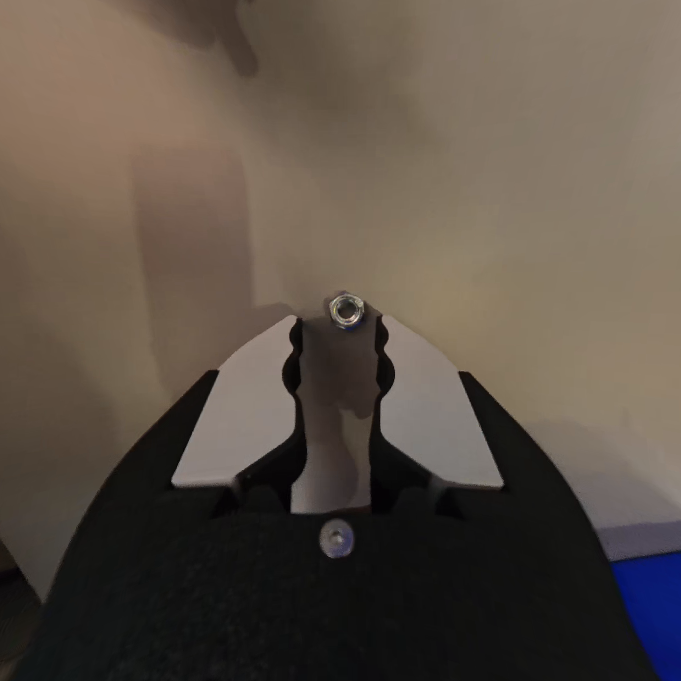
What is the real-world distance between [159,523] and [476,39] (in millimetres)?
194

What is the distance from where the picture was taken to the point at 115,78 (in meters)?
0.119

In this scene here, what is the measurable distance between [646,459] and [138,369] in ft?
0.977

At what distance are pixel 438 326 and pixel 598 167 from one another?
100 mm

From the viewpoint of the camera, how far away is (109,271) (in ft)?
0.458

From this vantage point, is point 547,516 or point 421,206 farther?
point 421,206

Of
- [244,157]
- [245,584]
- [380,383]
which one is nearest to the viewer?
[245,584]

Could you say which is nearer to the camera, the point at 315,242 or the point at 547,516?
the point at 547,516

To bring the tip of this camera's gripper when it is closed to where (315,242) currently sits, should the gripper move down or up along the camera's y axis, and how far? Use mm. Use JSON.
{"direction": "up", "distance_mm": 38}

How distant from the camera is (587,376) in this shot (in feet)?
0.518

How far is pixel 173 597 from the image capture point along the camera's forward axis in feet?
0.140

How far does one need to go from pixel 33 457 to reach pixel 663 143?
360mm

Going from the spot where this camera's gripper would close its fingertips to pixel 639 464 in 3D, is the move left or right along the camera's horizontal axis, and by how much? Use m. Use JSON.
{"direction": "right", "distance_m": 0.180}

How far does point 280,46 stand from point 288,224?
0.068m

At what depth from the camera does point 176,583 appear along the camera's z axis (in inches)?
1.73

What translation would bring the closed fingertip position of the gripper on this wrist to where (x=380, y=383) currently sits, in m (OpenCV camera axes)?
(0.015, 0.026, -0.036)

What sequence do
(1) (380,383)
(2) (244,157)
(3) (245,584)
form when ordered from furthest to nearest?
1. (2) (244,157)
2. (1) (380,383)
3. (3) (245,584)

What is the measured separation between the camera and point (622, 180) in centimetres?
13.3

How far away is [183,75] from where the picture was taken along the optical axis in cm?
12.0

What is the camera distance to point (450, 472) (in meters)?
0.064

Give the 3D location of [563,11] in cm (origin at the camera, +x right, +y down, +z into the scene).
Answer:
(9.1, -13.3, 11.6)

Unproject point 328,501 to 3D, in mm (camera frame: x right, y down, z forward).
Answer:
(-7, 99, 176)

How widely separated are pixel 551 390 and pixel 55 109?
27.3cm

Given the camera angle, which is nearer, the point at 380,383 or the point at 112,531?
the point at 112,531

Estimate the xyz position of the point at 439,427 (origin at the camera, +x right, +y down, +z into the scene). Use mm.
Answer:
(26, 23, 74)

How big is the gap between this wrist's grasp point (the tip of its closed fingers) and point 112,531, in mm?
109

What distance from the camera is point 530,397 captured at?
16.1cm
